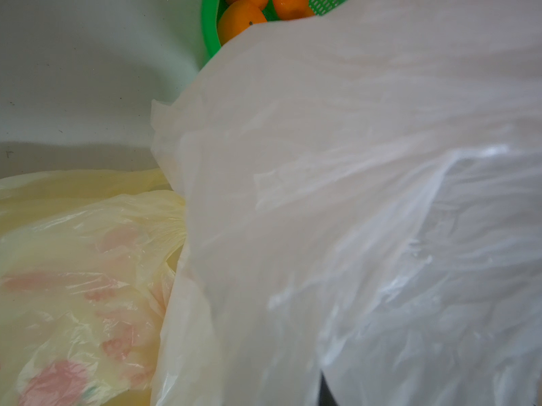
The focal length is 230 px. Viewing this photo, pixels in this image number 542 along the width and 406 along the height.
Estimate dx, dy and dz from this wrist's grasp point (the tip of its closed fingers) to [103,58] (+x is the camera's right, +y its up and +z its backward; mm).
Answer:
(-189, 200, -163)

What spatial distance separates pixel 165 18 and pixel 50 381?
359 millimetres

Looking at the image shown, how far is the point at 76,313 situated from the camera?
14.1cm

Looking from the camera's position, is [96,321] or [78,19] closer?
[96,321]

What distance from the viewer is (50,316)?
136 millimetres

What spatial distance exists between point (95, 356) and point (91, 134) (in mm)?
205

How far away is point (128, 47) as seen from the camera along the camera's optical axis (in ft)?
0.896

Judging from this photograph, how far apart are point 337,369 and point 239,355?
4.7 cm

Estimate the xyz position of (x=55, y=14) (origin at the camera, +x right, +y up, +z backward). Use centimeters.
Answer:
(-21.5, 17.8, -23.7)

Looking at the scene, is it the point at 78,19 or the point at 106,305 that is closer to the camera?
the point at 106,305

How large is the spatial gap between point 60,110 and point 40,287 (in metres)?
0.184

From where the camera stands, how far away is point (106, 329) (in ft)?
0.482

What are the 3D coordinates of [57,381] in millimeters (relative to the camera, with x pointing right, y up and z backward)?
(-122, -96, -136)

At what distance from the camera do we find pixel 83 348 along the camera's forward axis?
0.142 meters

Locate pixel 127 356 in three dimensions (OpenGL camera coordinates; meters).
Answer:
(-0.092, -0.093, -0.152)

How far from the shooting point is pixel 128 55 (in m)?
0.273

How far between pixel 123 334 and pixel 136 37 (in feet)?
0.987

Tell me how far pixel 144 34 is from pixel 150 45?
0.038 ft

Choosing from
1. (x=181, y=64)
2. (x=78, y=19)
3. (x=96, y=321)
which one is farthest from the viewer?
(x=181, y=64)

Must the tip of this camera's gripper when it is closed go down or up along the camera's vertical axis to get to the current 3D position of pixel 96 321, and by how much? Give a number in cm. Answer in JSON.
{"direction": "down", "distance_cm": 1.8}

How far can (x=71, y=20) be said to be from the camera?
0.804 ft

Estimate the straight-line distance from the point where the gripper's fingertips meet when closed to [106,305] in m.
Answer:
0.120

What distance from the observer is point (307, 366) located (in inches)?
2.81

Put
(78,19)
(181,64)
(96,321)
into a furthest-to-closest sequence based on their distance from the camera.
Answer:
1. (181,64)
2. (78,19)
3. (96,321)

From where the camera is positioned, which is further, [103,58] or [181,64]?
[181,64]

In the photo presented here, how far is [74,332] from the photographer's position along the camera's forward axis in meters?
0.139
